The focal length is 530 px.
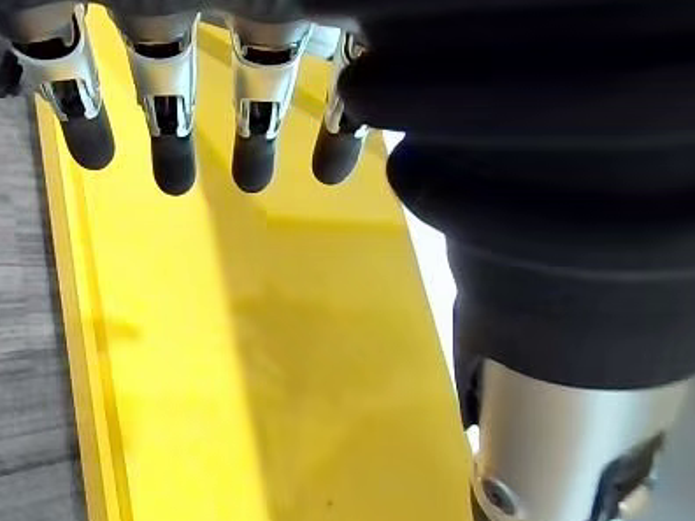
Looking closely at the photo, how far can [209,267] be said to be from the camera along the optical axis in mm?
468

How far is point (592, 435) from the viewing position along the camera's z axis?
0.084 meters

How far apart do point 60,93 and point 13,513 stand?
52.8 cm

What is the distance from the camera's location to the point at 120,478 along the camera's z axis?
1.226 feet

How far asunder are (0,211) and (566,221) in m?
0.632

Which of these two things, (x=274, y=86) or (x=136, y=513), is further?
(x=136, y=513)

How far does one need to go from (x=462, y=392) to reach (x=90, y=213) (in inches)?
15.40

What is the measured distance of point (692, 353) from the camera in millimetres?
68

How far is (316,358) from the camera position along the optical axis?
0.518 m

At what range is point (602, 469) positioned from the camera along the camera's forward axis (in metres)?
0.088

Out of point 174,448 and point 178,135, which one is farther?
point 174,448

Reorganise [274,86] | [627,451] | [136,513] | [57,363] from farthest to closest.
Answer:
1. [57,363]
2. [136,513]
3. [274,86]
4. [627,451]

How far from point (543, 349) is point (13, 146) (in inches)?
25.87

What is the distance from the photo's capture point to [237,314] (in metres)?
0.473

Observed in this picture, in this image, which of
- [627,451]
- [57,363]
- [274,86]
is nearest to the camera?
[627,451]

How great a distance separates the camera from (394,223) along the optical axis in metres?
0.654

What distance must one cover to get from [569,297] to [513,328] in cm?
1.2

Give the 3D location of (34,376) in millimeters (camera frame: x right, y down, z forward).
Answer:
(-332, 123, 530)

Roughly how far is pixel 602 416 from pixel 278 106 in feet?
0.385

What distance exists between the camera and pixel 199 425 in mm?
421

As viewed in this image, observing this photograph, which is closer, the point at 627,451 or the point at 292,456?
the point at 627,451

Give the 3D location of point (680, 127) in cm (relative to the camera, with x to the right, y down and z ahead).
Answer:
(2.9, -1.2, 5.1)

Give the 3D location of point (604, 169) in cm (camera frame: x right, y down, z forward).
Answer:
(2.6, -1.0, 5.9)
